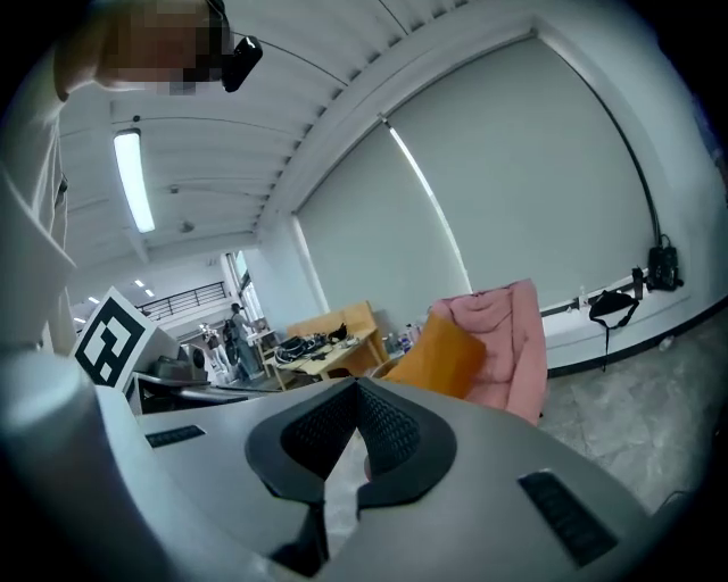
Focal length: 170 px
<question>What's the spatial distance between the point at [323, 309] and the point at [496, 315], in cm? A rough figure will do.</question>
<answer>198 centimetres.</answer>
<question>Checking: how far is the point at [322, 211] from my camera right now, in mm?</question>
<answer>2007 millimetres.</answer>
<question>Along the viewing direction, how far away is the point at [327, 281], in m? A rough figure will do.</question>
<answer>2.25 metres.</answer>
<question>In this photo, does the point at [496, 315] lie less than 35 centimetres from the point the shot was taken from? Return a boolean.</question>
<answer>False</answer>
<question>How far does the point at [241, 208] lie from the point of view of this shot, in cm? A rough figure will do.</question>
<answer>209 centimetres.</answer>
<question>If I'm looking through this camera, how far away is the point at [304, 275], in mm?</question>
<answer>2272 millimetres.</answer>
